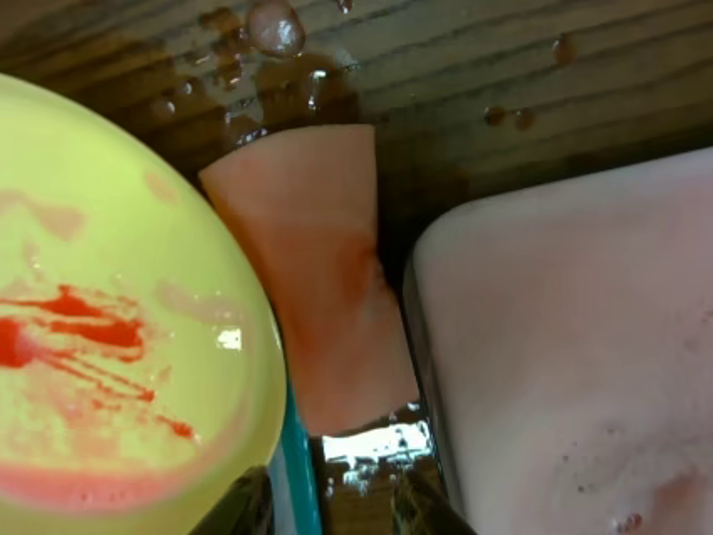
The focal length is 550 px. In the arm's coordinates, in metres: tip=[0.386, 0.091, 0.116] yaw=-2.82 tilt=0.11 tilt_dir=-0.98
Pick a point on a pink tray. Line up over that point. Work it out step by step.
Pink tray: pixel (638, 336)
Where the gripper would land: (339, 328)
Gap right in the image ≈ 0.106 m
Gap up in the image ≈ -0.010 m
Image right, in the arm's axes = (cos(yaw), sin(yaw)) = (cos(-2.82), sin(-2.82)) = (-0.949, -0.316)
Image up, in the arm's axes = (-sin(yaw), cos(yaw)) = (0.316, -0.949)
Move = gap right × image right + gap up × image up = 0.106 × (-0.949, -0.316) + (-0.010) × (0.316, -0.949) = (-0.104, -0.024) m
Goal = tip + move = (0.386, 0.091) + (-0.104, -0.024) = (0.282, 0.067) m
Length of the move = √((-0.104)² + (-0.024)²) = 0.107 m
Lined up before the move (within 0.02 m)? 0.107 ≥ 0.02, so no
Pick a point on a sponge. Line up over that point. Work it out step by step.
Sponge: pixel (311, 269)
Where the gripper would land: (339, 328)
Gap right in the image ≈ -0.009 m
Gap up in the image ≈ 0.019 m
Image right, in the arm's axes = (cos(yaw), sin(yaw)) = (cos(-2.82), sin(-2.82)) = (-0.949, -0.316)
Image up, in the arm's axes = (-sin(yaw), cos(yaw)) = (0.316, -0.949)
Move = gap right × image right + gap up × image up = -0.009 × (-0.949, -0.316) + 0.019 × (0.316, -0.949) = (0.015, -0.015) m
Goal = tip + move = (0.386, 0.091) + (0.015, -0.015) = (0.401, 0.076) m
Length of the move = √(0.015² + (-0.015)²) = 0.021 m
Lined up before the move (within 0.02 m)? 0.021 ≥ 0.02, so no
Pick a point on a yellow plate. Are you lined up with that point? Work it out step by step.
Yellow plate: pixel (17, 302)
Where the gripper would land: (339, 328)
Gap right in the image ≈ -0.111 m
Gap up in the image ≈ 0.001 m
Image right, in the arm's axes = (cos(yaw), sin(yaw)) = (cos(-2.82), sin(-2.82)) = (-0.949, -0.316)
Image up, in the arm's axes = (-sin(yaw), cos(yaw)) = (0.316, -0.949)
Move = gap right × image right + gap up × image up = -0.111 × (-0.949, -0.316) + 0.001 × (0.316, -0.949) = (0.106, 0.034) m
Goal = tip + move = (0.386, 0.091) + (0.106, 0.034) = (0.492, 0.125) m
Length of the move = √(0.106² + 0.034²) = 0.111 m
Lined up (within 0.02 m)? 0.111 ≥ 0.02, so no
